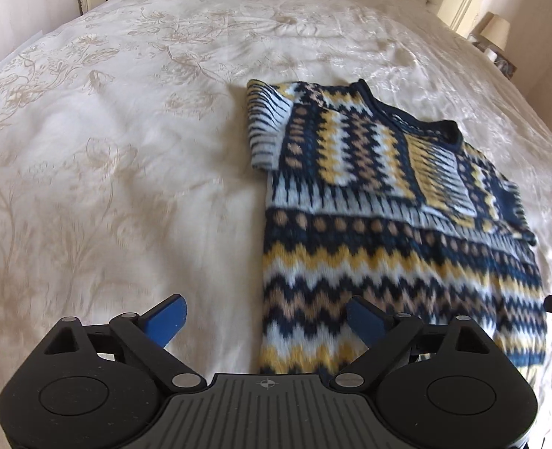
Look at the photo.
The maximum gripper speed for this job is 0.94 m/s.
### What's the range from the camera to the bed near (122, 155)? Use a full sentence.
As far as I can tell, the bed near (122, 155) is 213 mm from the camera.

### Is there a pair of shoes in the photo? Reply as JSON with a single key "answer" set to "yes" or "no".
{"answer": "no"}

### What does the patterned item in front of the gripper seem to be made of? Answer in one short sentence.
It seems to be made of fabric.

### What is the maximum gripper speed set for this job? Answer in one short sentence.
The maximum gripper speed is 0.94 m/s.

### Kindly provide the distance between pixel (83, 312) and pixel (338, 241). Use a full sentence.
The direct distance between pixel (83, 312) and pixel (338, 241) works out to 190 mm.

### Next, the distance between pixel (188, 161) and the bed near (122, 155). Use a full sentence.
In the real scene, pixel (188, 161) and the bed near (122, 155) are separated by 63 mm, point to point.

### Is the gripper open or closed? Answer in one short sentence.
The gripper is open.

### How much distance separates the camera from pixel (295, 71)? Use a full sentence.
From the viewpoint of this photo, pixel (295, 71) is 344 mm away.

